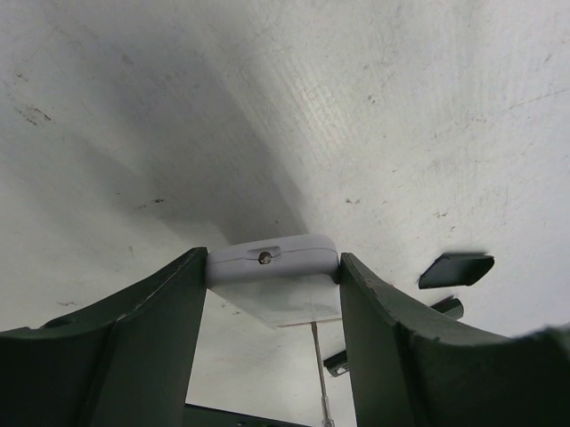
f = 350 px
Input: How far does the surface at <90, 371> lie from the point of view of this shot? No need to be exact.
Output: Close to 6 centimetres.
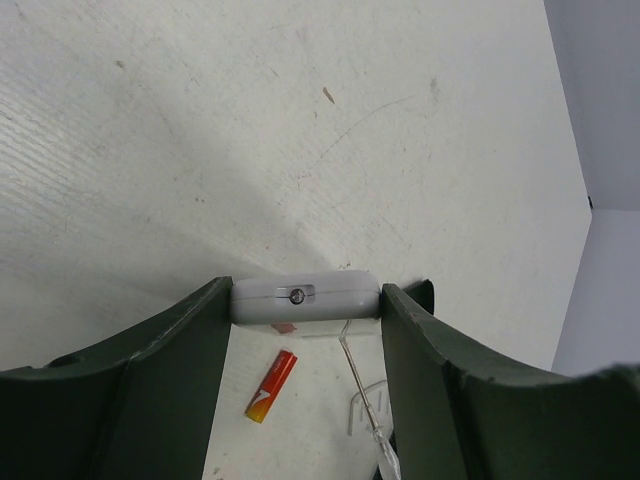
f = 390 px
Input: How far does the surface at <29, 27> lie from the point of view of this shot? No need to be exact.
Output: Close to 14 centimetres.
